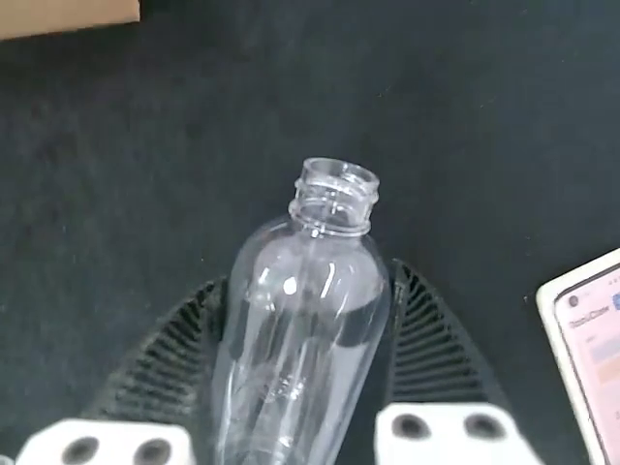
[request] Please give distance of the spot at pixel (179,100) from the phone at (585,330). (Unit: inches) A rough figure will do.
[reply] 8 inches.
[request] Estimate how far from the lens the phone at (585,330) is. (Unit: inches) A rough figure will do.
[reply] 8 inches.
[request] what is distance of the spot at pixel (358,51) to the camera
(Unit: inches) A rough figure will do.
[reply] 8 inches.
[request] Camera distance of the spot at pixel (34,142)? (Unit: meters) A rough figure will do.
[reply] 0.16 meters.
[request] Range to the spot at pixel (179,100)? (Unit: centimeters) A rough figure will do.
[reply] 17 centimeters.
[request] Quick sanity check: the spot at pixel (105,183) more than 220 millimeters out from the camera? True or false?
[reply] False.
